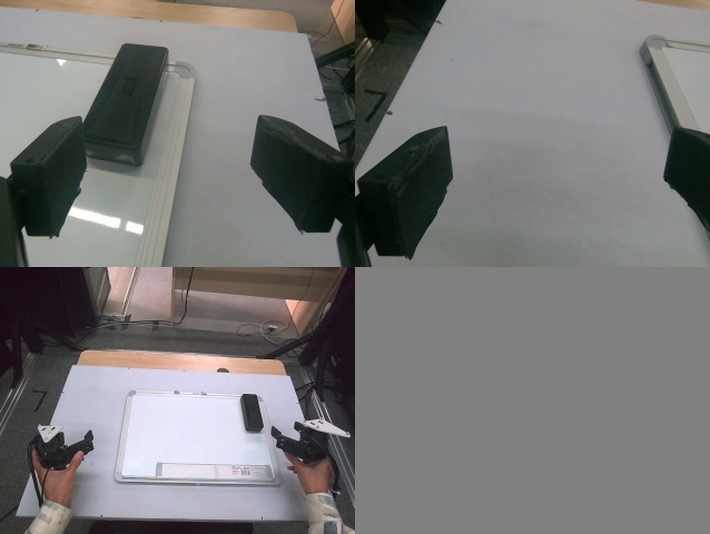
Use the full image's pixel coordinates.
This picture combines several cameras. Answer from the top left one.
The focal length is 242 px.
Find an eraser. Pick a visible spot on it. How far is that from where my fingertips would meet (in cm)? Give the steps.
Where the fingertips would meet: pixel (170, 147), depth ≈ 11.2 cm
Eraser: pixel (126, 101), depth ≈ 20.2 cm
Ahead = object depth - fingertip depth = 20.2 - 11.2 = 9.0 cm
Right of the fingertips ≈ -3.0 cm
Down from the fingertips ≈ -3.3 cm
Total distance = √(ahead² + right² + down²) = √(9.0² + (-3.0)² + (-3.3)²) = 10.0 cm
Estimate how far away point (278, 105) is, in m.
0.248
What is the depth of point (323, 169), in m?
0.069
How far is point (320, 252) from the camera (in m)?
0.165
